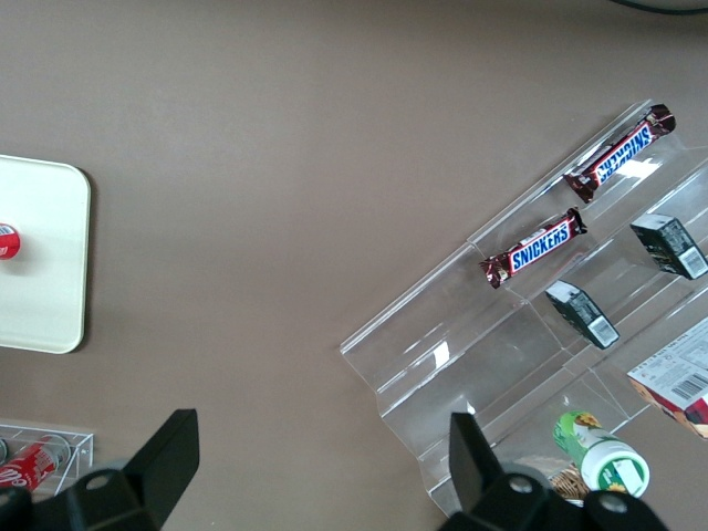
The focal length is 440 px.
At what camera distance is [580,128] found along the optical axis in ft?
1.90

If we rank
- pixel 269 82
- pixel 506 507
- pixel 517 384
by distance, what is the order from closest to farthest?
pixel 506 507, pixel 269 82, pixel 517 384

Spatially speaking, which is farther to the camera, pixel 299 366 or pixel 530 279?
pixel 299 366

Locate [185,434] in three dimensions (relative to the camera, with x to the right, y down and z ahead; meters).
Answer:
(-0.050, 0.049, 0.126)

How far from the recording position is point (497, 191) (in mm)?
590

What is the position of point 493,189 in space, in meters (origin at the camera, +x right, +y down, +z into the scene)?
(0.179, -0.097, 0.589)

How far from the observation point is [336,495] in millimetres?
646

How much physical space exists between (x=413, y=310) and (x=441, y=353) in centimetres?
7.0

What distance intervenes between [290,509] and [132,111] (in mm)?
598

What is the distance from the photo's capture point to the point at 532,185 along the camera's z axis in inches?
23.13

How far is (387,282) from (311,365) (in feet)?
0.52

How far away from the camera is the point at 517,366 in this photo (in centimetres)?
61.8

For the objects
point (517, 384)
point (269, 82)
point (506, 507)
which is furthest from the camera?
point (517, 384)

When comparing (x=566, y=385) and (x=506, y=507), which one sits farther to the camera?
(x=566, y=385)

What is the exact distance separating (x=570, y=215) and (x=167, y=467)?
0.52 meters

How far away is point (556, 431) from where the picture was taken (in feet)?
1.53

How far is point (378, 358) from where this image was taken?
0.61 metres

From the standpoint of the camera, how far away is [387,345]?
2.006ft

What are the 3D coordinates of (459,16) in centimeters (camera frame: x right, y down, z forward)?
(12.4, -31.1, 55.7)

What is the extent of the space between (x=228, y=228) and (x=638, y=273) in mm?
558

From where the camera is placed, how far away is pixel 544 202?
58.4cm

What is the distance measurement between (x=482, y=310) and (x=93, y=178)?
55.3 centimetres
